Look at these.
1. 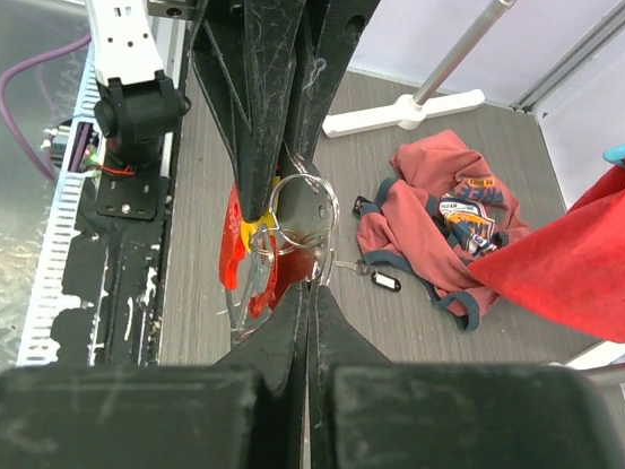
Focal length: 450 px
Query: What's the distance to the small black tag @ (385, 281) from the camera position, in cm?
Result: It's about 62.7 cm away.
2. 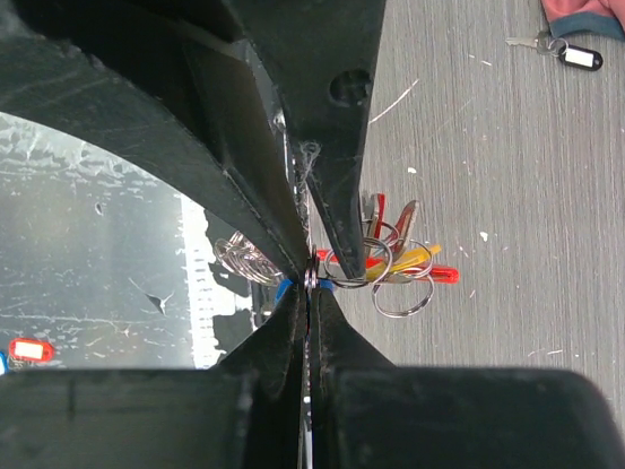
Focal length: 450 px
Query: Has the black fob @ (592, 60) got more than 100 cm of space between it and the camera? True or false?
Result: False
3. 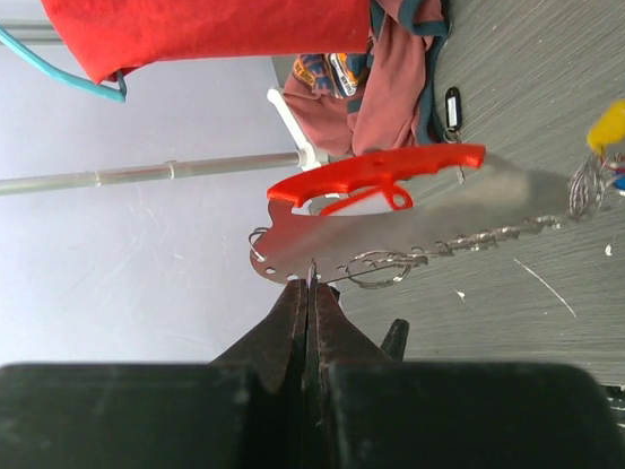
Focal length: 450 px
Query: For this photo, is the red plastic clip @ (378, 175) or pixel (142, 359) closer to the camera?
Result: The red plastic clip @ (378, 175) is nearer the lens.
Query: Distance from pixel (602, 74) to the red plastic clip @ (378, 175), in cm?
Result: Just about 26.3 cm.
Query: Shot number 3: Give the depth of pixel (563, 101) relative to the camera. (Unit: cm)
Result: Pixel (563, 101) sits about 37.2 cm away.
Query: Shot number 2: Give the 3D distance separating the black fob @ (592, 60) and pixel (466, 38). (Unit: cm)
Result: Somewhere around 13.4 cm.
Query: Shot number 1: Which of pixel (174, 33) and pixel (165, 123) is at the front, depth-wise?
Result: Pixel (165, 123), it seems.
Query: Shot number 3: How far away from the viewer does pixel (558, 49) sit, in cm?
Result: Roughly 36.7 cm.
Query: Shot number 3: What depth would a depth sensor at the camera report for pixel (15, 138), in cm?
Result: The camera is 73.1 cm from pixel (15, 138).
